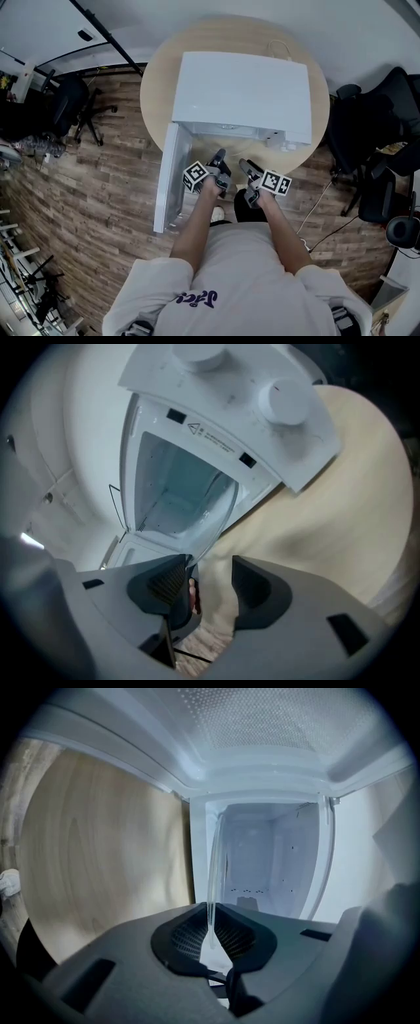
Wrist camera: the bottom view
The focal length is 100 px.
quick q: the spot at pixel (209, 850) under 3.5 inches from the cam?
no
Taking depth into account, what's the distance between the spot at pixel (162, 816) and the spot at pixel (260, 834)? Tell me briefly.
Best guess: 13.6 inches.
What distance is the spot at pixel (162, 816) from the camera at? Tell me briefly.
I'd say 4.9 inches.
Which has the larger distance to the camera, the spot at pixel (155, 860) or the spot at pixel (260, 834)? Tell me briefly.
Looks like the spot at pixel (260, 834).
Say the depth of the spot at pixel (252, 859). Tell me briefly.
Its depth is about 15.2 inches.
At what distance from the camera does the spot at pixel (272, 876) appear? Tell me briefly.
About 13.9 inches.
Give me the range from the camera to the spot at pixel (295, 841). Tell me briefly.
I'd say 7.8 inches.
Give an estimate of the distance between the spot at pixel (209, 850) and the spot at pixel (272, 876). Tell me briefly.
Roughly 12.8 inches.
